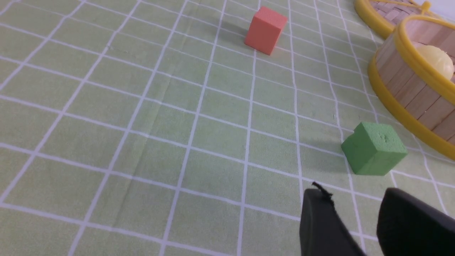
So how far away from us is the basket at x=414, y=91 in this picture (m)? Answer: Around 0.352 meters.
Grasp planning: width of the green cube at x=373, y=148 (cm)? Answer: Around 5.1 centimeters.
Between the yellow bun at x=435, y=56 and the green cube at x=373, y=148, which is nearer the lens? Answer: The green cube.
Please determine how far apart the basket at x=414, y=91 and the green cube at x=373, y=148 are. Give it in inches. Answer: Around 5.1 inches.
